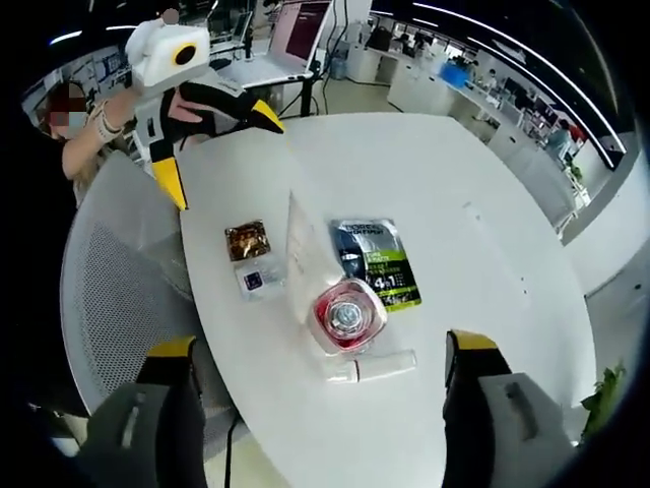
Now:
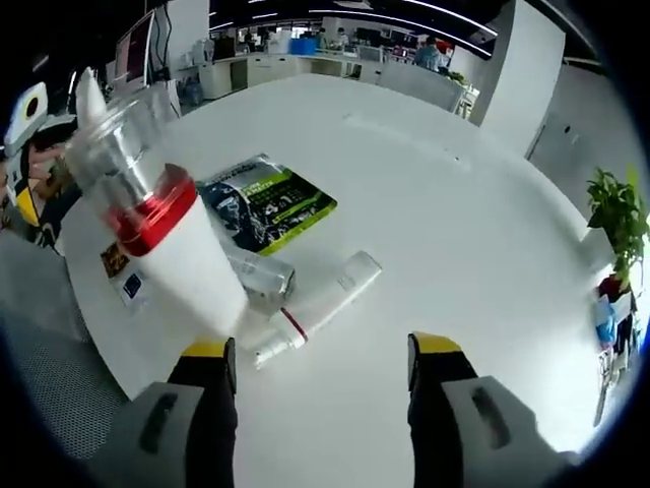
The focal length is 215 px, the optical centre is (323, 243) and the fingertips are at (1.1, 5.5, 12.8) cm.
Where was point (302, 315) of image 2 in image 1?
[364, 368]
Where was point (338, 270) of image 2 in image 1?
[395, 357]
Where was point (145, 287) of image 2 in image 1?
[266, 290]
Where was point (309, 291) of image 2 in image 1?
[374, 357]
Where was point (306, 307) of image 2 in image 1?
[368, 365]
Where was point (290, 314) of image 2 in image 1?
[358, 365]
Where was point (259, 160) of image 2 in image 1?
[386, 224]
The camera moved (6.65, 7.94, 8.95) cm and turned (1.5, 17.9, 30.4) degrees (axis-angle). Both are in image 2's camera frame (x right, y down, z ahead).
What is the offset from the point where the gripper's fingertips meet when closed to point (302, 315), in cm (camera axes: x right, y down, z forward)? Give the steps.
Match in image 1: (364, 368)
Lens distortion: too large to triangulate
Depth by eye ≈ 13.8 cm
Right of the camera ≈ -1.4 cm
Down from the camera ≈ 4.8 cm
From the fingertips = (right, down, depth) - fingertips = (-1.4, 4.8, 13.8) - (1.1, 5.5, 12.8) = (-2.5, -0.7, 1.0) cm
Is that point where the fingertips would close? maybe
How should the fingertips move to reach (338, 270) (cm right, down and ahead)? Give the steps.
Match in image 1: (395, 357)
Lens distortion: too large to triangulate
Depth by eye ≈ 16.3 cm
Right of the camera = (x - centre x) * depth / focal length = (338 - 323) * 16.3 / 215 = 1.1 cm
Down from the camera = (y - centre y) * depth / focal length = (270 - 243) * 16.3 / 215 = 2.0 cm
From the fingertips = (right, down, depth) - fingertips = (1.1, 2.0, 16.3) - (1.1, 5.5, 12.8) = (0.0, -3.5, 3.5) cm
Is that point where the fingertips would close? no
